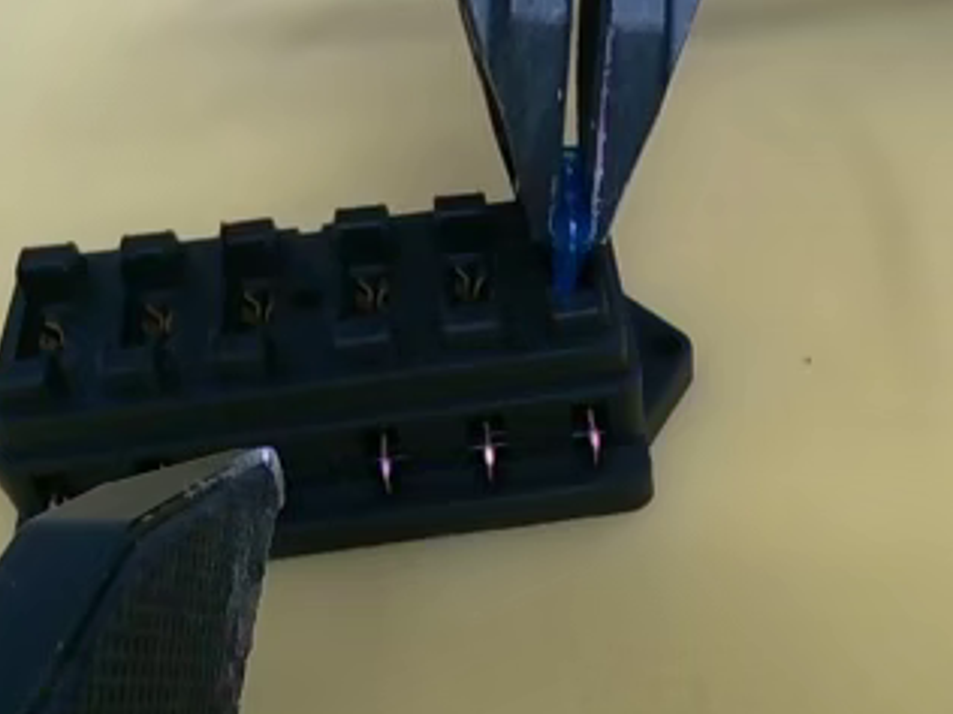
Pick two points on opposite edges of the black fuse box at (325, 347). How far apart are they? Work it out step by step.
Real size ≈ 4.5 cm
Opposite edges: (312, 232), (350, 546)
Size in the image = √((350 − 312)² + (546 − 232)²) = 316 px
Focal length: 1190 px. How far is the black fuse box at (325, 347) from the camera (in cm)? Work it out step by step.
Distance from the camera = focal length × real size ÷ size in the image = 1190 × 4.5 ÷ 316 = 16.9 cm
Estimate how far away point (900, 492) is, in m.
0.168
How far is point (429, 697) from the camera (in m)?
0.154
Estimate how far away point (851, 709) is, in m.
0.147
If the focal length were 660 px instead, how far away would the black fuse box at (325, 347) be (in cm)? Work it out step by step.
Distance from the camera = focal length × real size ÷ size in the image = 660 × 4.5 ÷ 316 = 9.4 cm
